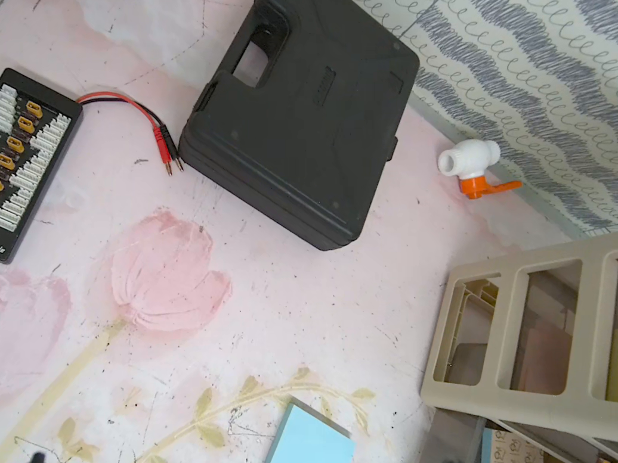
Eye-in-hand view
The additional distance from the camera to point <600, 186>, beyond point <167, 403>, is 28.6 centimeters.
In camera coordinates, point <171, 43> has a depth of 40.7 centimeters.
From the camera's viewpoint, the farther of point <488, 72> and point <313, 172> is point <488, 72>.
